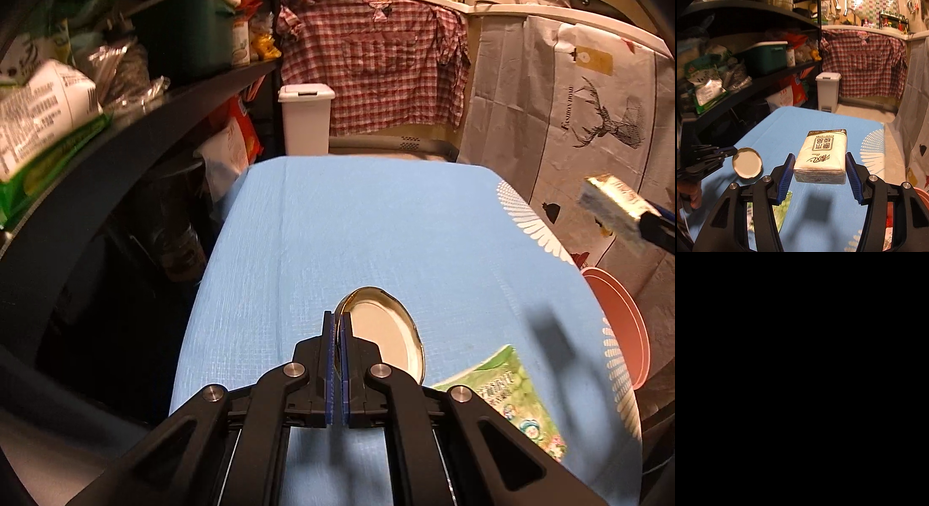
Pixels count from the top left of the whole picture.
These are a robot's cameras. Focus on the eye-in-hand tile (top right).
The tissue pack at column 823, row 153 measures 4.9 centimetres across.
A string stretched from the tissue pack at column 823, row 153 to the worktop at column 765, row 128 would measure 36.2 centimetres.
